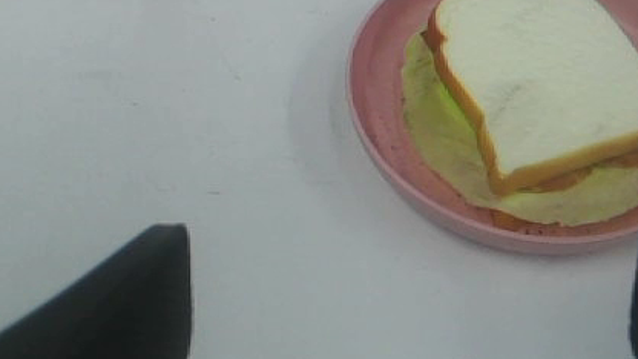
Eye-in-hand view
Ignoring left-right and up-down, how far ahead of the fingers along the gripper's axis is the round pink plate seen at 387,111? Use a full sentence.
The gripper's remaining advance to be level with the round pink plate seen at 387,111 is 11.9 inches.
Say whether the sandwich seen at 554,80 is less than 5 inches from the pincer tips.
no
